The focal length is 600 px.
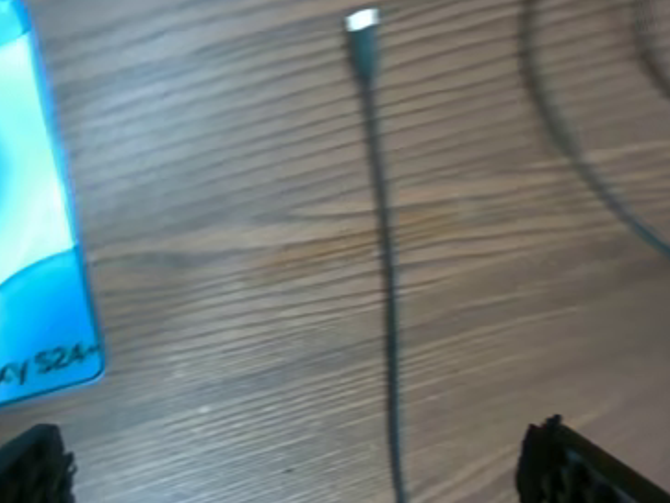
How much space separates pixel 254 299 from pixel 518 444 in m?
0.20

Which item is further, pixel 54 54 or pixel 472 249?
pixel 472 249

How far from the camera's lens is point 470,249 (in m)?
0.33

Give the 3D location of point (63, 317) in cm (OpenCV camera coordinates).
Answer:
(-11.1, 2.7, 23.5)

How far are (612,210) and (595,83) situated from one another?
0.08 meters

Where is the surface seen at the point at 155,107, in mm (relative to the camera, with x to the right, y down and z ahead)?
(-77, -61, 249)

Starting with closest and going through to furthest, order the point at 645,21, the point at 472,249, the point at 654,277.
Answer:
the point at 472,249 → the point at 645,21 → the point at 654,277

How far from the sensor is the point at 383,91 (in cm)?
29.7

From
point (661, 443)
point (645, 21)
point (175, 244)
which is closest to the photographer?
point (175, 244)

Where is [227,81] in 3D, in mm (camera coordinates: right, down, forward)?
(-48, -75, 261)

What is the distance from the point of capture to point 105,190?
0.24 meters

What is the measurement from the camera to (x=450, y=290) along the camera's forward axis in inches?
13.03

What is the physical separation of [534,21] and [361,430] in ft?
0.78

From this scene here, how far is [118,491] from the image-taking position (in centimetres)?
26.3

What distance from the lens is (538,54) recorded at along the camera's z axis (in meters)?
0.34

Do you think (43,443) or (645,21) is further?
(645,21)

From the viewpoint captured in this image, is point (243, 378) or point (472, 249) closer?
point (243, 378)

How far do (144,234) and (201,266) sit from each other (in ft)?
0.10

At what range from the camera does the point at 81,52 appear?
23.3cm

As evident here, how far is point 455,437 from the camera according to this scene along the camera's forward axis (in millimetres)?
347

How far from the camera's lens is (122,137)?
244 mm

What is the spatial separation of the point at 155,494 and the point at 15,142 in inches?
6.61

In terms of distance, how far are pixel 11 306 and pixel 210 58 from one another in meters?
0.13
